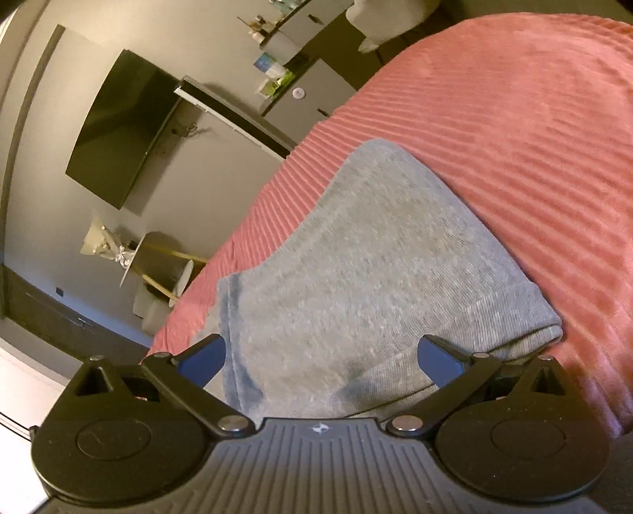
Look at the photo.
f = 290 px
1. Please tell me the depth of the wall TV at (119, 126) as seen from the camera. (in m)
1.361
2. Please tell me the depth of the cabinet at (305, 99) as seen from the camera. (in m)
1.215
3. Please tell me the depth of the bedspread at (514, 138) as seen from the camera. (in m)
0.185
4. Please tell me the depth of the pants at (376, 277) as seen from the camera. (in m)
0.222
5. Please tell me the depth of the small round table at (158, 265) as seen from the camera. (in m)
2.029
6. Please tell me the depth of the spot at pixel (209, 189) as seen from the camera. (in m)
1.844
